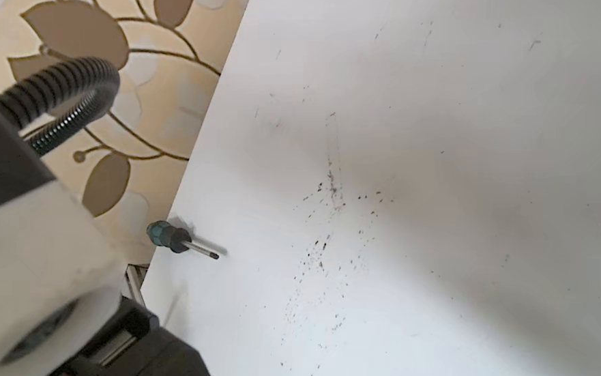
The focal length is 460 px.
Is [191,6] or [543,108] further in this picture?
[191,6]

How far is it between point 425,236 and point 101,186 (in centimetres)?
53.9

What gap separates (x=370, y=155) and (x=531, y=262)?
0.140 metres

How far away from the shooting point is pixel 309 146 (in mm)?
414

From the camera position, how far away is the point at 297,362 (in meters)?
0.348

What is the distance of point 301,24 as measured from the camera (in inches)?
19.15

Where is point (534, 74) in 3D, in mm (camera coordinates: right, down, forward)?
(124, -57, 264)

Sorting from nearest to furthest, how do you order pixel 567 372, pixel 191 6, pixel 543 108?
pixel 567 372
pixel 543 108
pixel 191 6

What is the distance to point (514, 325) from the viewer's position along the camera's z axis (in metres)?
0.234

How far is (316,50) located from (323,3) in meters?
0.048

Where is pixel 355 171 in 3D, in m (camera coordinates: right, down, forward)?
(0.040, -0.012, 0.356)

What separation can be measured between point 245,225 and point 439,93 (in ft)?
0.758

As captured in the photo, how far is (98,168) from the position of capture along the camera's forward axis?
660 mm

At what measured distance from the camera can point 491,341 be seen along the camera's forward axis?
9.47 inches

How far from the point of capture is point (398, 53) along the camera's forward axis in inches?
13.95

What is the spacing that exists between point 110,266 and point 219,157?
48.5 centimetres

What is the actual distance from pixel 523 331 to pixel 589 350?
27 mm

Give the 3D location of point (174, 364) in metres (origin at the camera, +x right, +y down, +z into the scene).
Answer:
(-0.040, 0.052, 0.140)

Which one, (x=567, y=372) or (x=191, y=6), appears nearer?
(x=567, y=372)

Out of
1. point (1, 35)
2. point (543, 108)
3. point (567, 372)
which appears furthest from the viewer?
point (1, 35)

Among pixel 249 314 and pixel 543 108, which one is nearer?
pixel 543 108

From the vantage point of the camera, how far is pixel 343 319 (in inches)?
12.71

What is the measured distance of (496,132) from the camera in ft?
0.891
